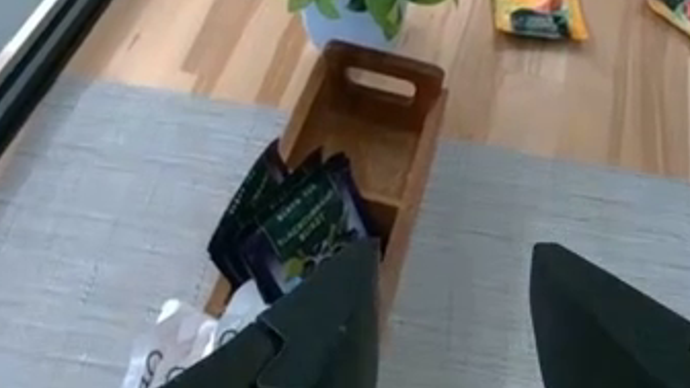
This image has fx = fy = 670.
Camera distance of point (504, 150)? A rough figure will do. 42 centimeters
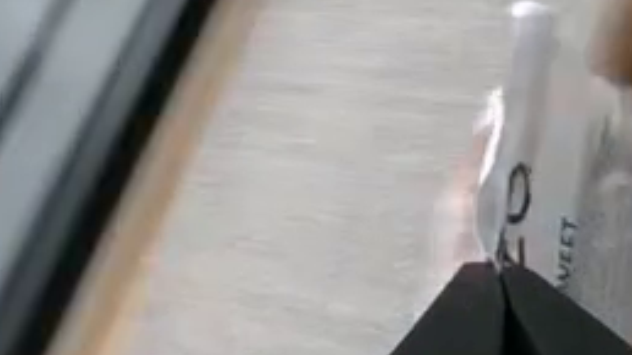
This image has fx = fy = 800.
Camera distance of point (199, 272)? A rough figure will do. 28 centimeters
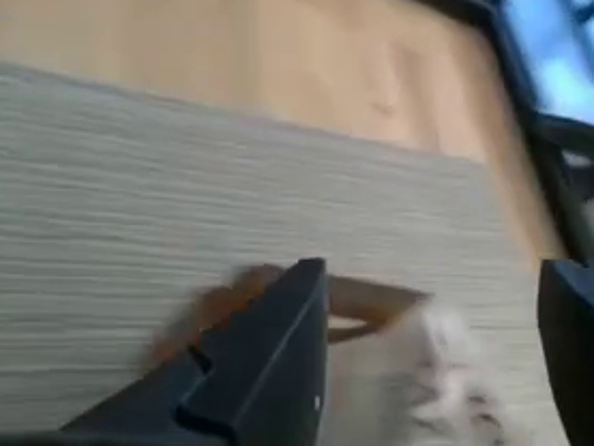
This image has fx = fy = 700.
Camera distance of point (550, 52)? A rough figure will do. 276 centimeters
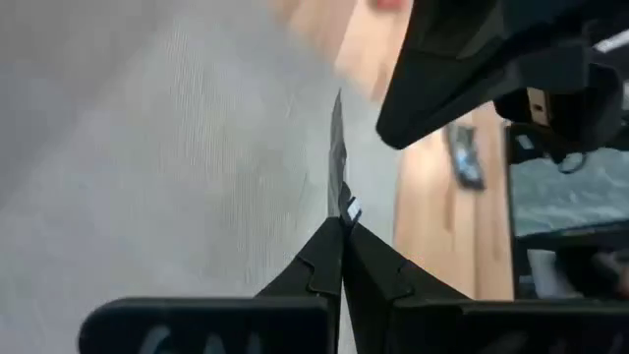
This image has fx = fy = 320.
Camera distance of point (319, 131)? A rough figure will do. 22 centimeters
